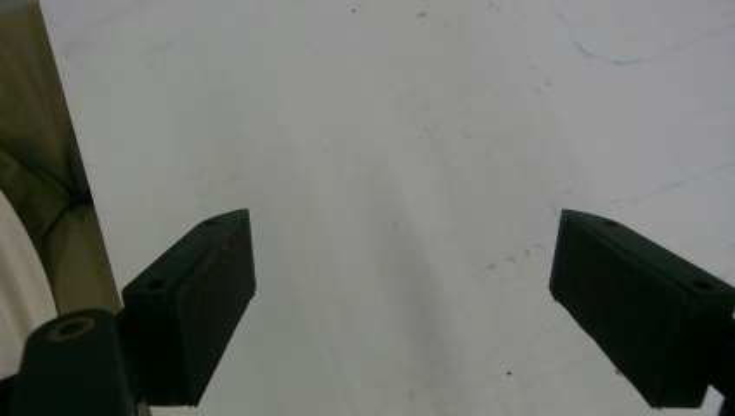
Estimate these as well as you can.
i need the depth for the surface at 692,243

Roughly 7.8 inches.

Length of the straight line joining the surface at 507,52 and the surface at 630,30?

Roughly 2.8 inches.

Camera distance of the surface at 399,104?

Roughly 8.6 inches.

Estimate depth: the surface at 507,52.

Roughly 8.6 inches.

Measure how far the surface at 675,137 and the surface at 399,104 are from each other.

Roughly 6.0 inches.

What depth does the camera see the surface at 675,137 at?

Roughly 8.1 inches.

